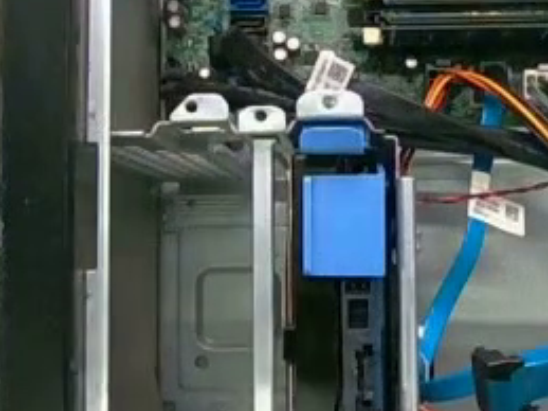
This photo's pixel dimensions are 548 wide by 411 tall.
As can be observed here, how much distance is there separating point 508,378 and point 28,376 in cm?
11.2

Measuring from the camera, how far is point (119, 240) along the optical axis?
0.309 m

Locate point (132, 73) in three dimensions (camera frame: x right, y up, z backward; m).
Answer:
(-0.052, 0.049, -0.312)

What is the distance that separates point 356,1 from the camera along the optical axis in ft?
1.167

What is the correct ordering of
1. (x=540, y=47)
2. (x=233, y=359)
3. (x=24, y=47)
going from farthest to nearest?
(x=233, y=359) → (x=540, y=47) → (x=24, y=47)

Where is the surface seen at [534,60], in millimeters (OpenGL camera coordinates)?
(110, 61, -346)

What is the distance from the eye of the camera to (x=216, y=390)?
0.372m

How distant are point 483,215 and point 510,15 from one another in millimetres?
94

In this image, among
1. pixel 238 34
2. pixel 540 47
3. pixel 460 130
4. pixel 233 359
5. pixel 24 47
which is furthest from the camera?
pixel 233 359

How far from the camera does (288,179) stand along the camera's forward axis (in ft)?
0.754

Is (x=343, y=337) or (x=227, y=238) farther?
(x=227, y=238)

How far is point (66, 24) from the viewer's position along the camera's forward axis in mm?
209

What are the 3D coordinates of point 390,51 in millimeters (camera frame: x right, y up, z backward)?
(50, 66, -357)

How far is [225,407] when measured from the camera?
371 millimetres

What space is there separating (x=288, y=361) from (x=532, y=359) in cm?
6.8

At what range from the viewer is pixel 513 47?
1.138ft

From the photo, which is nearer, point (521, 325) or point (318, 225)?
point (318, 225)

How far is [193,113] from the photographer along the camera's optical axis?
0.225 meters

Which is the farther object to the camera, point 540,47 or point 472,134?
point 540,47

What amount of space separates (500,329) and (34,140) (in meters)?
0.233

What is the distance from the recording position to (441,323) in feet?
0.984

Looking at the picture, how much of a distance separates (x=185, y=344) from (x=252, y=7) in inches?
5.88

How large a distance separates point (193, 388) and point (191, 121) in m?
0.182
